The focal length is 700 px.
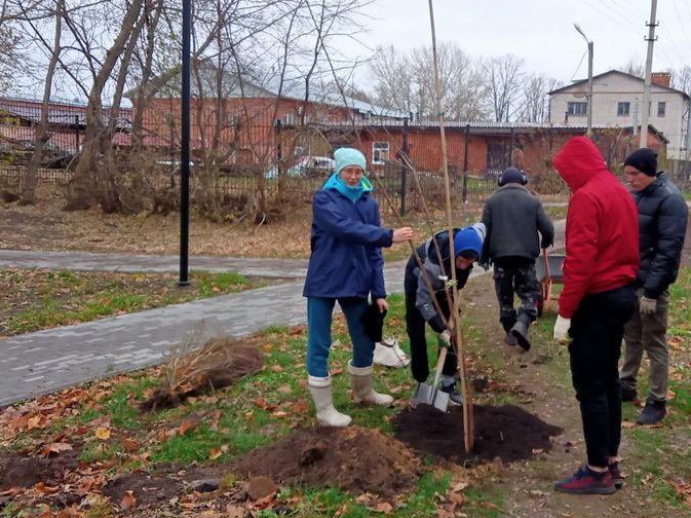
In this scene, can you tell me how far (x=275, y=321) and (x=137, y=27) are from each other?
12.0 metres

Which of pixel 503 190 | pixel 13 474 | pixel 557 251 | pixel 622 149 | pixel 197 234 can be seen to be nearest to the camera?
pixel 13 474

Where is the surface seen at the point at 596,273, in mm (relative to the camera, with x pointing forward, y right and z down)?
(3583, 1328, 80)

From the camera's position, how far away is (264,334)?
7.59 meters

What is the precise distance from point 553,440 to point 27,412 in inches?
151

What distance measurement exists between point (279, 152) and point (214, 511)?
13156mm

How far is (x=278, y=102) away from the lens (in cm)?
1656

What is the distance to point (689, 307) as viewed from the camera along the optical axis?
808cm

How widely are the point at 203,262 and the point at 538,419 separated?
335 inches

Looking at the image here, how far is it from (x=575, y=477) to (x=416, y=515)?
970mm

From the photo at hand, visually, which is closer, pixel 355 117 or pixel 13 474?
pixel 13 474

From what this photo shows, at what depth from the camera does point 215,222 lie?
16538 millimetres

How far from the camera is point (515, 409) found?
5.02 metres

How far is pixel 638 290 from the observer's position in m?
4.77

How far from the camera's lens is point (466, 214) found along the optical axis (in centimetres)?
1908

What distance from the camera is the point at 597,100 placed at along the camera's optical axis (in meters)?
59.5

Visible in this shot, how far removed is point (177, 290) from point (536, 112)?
66.8 metres

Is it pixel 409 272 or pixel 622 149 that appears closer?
pixel 409 272

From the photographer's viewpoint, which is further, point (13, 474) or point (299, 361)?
point (299, 361)

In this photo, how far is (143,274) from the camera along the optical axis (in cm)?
1093

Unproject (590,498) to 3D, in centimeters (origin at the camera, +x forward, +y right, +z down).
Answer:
(382, 137, 133)

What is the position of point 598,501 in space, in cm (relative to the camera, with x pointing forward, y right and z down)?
(379, 140, 134)

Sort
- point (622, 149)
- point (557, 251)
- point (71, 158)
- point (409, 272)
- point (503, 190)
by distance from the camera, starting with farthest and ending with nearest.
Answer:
1. point (622, 149)
2. point (71, 158)
3. point (557, 251)
4. point (503, 190)
5. point (409, 272)
